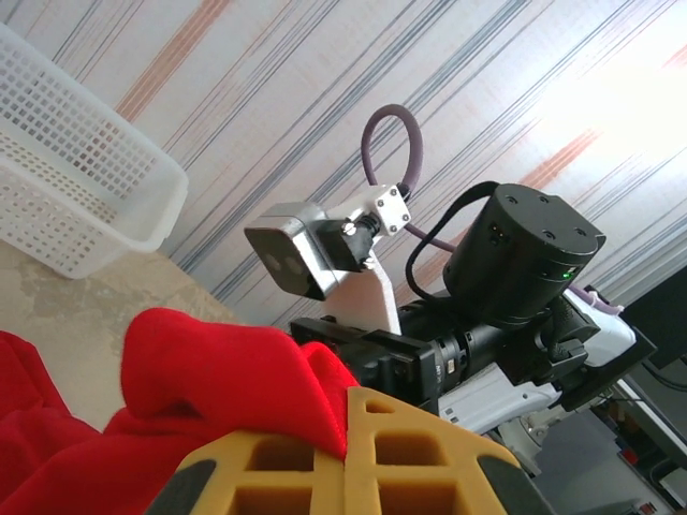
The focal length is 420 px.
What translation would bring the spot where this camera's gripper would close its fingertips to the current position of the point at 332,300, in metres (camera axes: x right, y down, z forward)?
(-0.005, -0.009, 0.134)

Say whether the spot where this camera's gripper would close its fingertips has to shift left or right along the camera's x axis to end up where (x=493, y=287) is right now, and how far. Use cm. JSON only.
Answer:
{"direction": "right", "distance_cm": 7.9}

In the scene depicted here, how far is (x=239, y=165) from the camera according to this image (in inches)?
26.17

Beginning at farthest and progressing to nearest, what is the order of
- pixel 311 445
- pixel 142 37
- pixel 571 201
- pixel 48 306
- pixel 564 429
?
pixel 564 429 > pixel 571 201 > pixel 142 37 > pixel 48 306 > pixel 311 445

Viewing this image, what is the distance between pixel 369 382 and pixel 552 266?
0.10m

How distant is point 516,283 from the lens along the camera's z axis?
21.0 cm

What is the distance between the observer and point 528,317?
226mm

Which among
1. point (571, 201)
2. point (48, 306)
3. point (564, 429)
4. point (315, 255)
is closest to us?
point (315, 255)

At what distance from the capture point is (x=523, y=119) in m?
0.64

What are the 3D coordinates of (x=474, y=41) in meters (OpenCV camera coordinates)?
(0.199, -0.312, 0.607)

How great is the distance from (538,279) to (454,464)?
0.17 m

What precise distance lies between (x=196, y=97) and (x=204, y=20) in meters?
0.11

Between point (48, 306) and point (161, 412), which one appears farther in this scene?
point (48, 306)

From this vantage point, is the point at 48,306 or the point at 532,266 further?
the point at 48,306

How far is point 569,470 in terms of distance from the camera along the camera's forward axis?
2.70 m

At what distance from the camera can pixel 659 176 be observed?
672mm

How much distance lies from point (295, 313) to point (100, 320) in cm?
34.8

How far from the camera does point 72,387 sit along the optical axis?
37.9cm

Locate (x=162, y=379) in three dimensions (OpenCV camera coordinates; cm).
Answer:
(-3.6, 2.5, 8.4)

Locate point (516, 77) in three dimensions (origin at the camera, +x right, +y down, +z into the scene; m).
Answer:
(0.267, -0.266, 0.623)

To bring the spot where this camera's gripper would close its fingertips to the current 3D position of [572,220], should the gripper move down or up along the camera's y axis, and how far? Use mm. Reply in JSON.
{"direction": "up", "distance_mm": 53}

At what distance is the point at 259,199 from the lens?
0.68 meters

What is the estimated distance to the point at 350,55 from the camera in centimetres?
61.2

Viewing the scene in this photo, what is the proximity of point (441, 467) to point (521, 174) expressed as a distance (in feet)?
2.26

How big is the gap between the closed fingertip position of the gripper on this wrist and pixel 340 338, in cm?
10.8

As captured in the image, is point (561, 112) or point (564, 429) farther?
point (564, 429)

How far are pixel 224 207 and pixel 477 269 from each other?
0.54 meters
